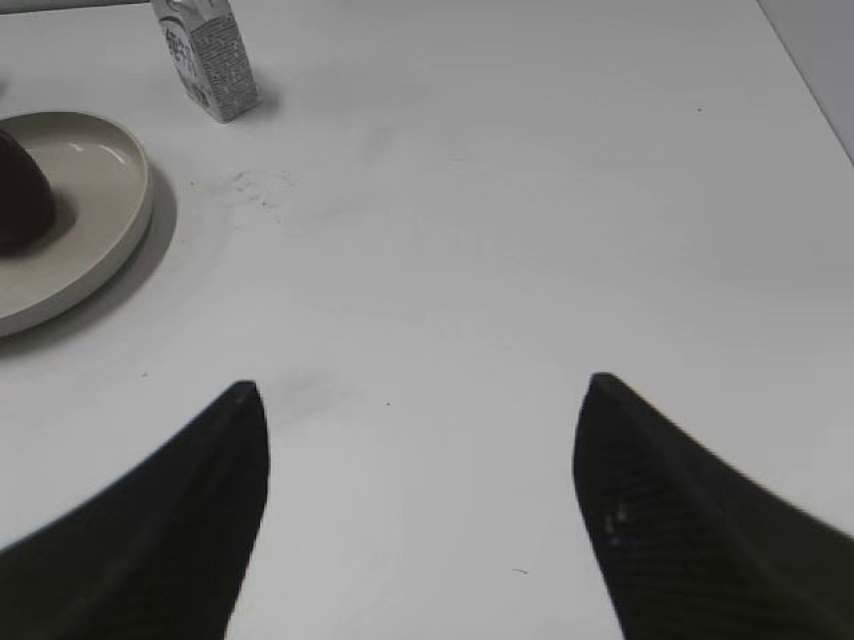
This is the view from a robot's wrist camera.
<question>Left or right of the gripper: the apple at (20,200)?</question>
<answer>left</answer>
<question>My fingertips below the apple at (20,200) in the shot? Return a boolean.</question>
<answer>true</answer>
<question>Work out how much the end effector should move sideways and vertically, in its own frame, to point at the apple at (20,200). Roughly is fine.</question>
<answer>left: 27 cm, down: 5 cm</answer>
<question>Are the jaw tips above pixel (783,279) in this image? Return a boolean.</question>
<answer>false</answer>
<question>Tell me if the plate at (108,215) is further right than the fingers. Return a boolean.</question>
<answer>false</answer>
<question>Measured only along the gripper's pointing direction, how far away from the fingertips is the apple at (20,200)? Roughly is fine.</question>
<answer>~35 cm</answer>
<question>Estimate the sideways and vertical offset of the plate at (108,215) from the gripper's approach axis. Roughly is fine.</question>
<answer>left: 23 cm, down: 8 cm</answer>
